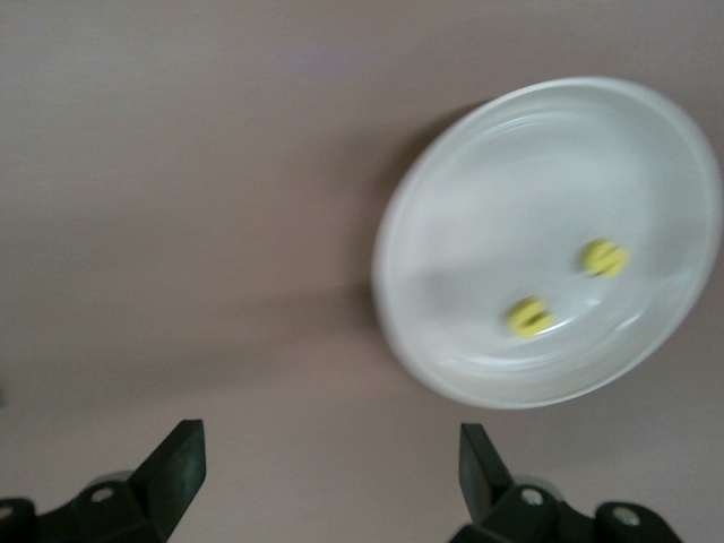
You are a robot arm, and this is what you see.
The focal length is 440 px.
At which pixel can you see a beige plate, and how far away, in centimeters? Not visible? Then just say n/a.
[544, 236], 26.2 cm
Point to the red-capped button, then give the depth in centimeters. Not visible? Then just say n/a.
n/a
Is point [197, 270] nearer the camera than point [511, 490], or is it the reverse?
Between point [197, 270] and point [511, 490], the one that comes first in depth is point [511, 490].
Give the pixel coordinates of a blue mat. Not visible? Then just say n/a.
n/a
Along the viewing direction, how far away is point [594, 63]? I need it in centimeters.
From the lens, point [594, 63] is about 23.3 cm away.
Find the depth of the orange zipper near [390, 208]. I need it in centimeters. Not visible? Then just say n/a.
n/a
